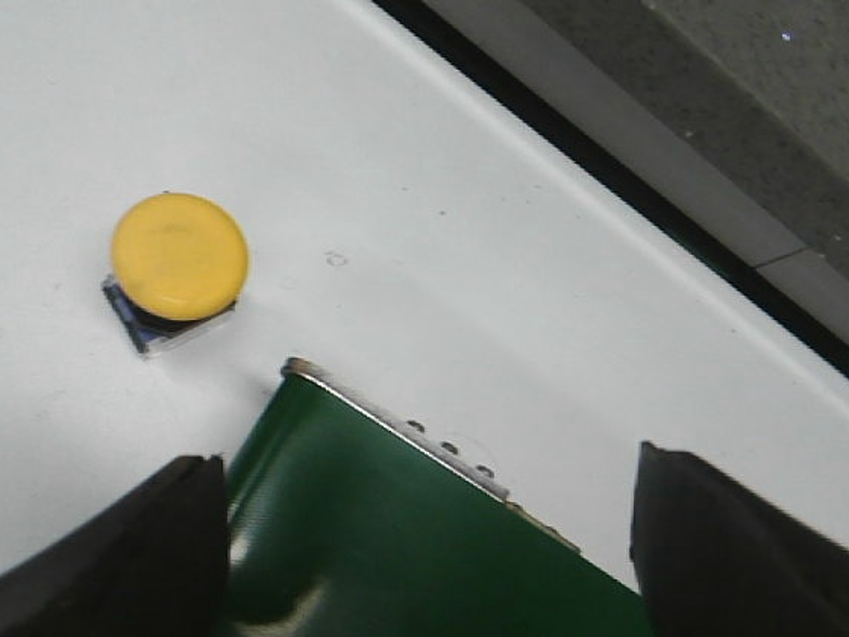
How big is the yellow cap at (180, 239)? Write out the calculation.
Actual size ≈ 3.8 cm
Edges: (180, 193), (180, 319)
Size in pixels = 319 - 193 = 126 px
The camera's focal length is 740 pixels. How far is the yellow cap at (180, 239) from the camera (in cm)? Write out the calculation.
Depth = focal length * actual size / size in pixels = 740 * 3.8 / 126 = 22.3 cm
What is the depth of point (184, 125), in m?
0.301
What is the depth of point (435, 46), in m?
0.356
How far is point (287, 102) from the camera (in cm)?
32.0
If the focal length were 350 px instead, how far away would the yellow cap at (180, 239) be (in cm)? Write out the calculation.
Depth = focal length * actual size / size in pixels = 350 * 3.8 / 126 = 10.6 cm
